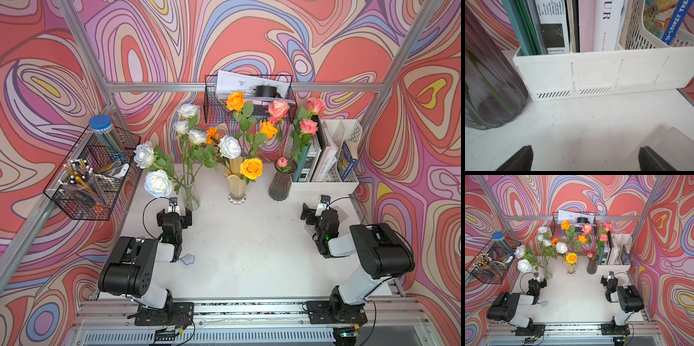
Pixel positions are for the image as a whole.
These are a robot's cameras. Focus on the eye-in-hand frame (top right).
From where this photo was taken, how far away is the white file organizer at (605, 74)?
A. 35 cm
B. 62 cm
C. 109 cm
D. 20 cm
Answer: D
For pointing straight at the dark purple vase at (475, 78), is the needed shift up or down in the camera frame?
A. up
B. down
Answer: A
Is the dark purple vase at (475, 78) positioned to the left or right of the gripper in this frame?
A. left
B. right
Answer: A
